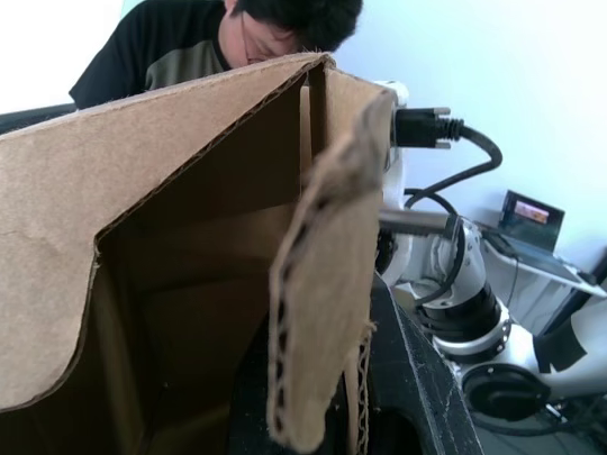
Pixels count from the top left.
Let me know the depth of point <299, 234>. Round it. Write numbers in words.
six centimetres
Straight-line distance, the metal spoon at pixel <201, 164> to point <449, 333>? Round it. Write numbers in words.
not visible
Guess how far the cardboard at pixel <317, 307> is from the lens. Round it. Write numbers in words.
seven centimetres
